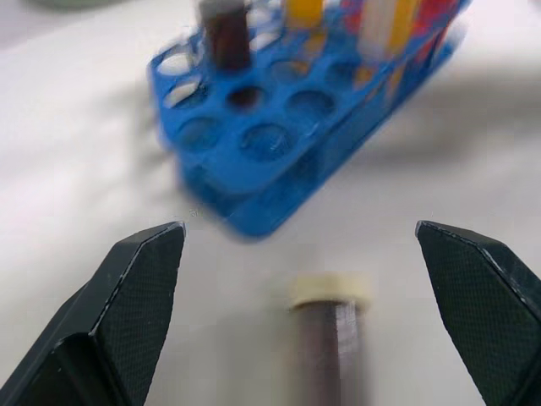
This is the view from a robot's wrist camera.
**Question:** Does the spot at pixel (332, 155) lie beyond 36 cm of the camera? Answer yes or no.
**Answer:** No.

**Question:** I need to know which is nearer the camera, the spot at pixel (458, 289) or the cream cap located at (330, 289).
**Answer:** The spot at pixel (458, 289).

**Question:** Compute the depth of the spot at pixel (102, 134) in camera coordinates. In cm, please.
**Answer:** 24.9 cm.

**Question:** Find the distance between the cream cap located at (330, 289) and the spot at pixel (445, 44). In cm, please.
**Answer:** 24.7 cm.

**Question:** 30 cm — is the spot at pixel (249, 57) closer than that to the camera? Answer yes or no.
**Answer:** Yes.

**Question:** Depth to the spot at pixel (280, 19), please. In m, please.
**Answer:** 0.244 m.

